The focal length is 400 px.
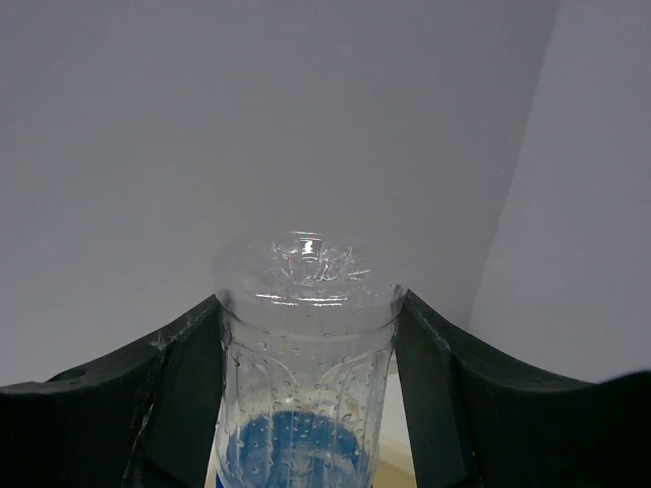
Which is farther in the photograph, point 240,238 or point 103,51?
point 240,238

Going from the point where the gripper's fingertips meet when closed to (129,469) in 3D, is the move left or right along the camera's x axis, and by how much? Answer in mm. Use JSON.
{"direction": "left", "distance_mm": 31}

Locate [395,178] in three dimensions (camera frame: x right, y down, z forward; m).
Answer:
(0.072, -0.073, 0.431)

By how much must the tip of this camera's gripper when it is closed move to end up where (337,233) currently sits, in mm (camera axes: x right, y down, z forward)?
(16, -35, 311)

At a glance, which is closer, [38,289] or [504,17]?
[504,17]

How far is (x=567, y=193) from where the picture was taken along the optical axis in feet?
1.341

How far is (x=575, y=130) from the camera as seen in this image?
0.381 metres

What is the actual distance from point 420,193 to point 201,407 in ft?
1.252

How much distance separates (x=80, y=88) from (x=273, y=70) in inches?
6.02

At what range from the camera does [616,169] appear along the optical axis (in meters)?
0.347

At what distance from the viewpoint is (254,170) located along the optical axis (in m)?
0.389

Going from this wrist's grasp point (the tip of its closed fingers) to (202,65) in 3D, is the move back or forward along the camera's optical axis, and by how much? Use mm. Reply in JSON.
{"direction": "forward", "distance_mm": 174}

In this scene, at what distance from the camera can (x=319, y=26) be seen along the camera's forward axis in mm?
324

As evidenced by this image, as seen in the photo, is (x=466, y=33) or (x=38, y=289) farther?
(x=38, y=289)

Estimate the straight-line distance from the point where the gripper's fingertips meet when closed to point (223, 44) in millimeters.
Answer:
258

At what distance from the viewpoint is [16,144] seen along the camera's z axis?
327 mm

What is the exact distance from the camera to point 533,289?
1.626 feet

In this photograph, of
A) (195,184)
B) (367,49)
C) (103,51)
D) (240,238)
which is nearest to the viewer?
(103,51)

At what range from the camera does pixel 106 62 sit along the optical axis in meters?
0.308

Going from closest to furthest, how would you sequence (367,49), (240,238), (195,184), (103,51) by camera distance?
1. (103,51)
2. (367,49)
3. (195,184)
4. (240,238)

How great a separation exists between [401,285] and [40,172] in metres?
0.416

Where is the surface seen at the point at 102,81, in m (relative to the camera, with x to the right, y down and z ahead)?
(-0.178, -0.131, 0.315)

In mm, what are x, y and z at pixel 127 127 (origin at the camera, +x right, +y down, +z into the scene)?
(-170, -101, 339)

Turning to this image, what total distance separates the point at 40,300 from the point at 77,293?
0.126ft

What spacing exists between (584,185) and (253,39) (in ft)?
1.089

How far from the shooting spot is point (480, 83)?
1.245ft

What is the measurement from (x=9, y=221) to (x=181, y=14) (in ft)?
0.802
